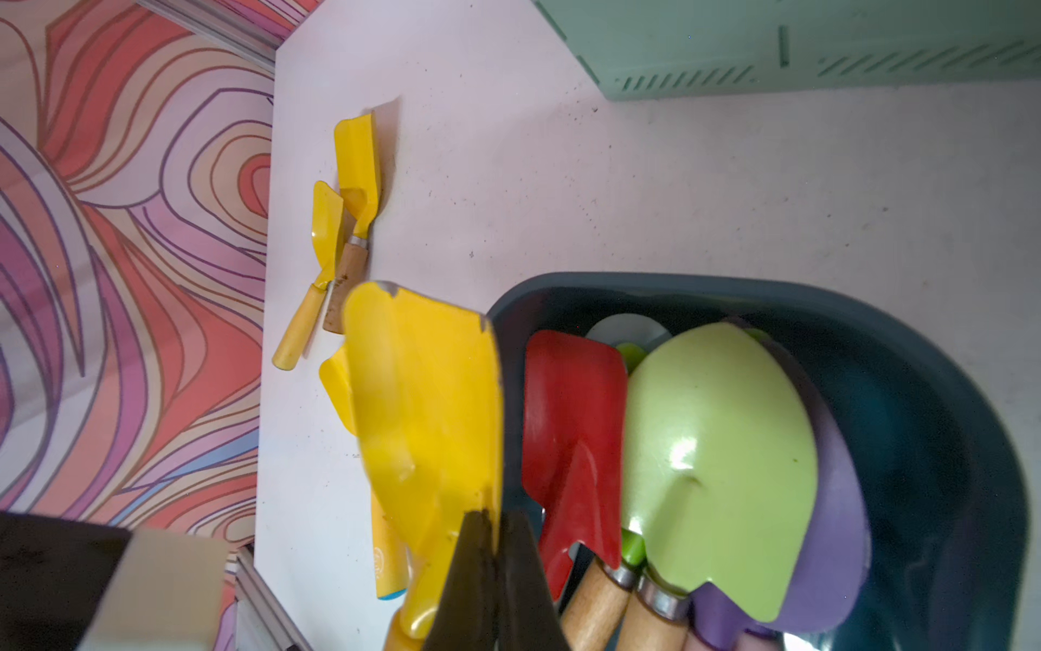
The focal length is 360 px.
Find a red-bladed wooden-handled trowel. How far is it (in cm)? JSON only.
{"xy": [568, 428], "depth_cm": 18.0}
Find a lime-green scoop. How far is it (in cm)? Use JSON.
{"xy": [715, 451], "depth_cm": 13.7}
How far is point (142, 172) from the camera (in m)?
0.475
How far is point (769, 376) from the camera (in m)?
0.126
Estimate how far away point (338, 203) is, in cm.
35.8
